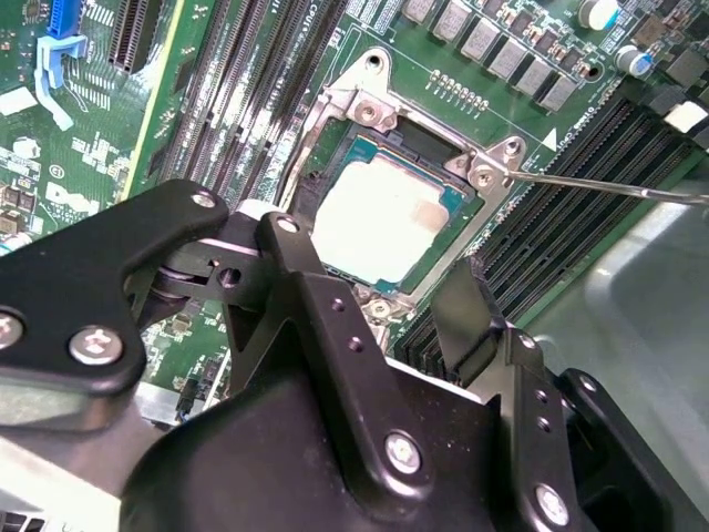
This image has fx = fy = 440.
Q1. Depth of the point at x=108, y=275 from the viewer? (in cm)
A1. Looks like 7.0 cm.

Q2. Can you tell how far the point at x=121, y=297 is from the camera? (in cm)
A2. 6.8 cm from the camera.

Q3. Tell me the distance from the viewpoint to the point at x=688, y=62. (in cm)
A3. I'd estimate 13.2 cm.

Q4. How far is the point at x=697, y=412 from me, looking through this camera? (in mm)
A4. The camera is 129 mm from the point at x=697, y=412.

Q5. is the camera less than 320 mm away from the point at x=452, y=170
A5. yes

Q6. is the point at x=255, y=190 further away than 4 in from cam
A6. yes

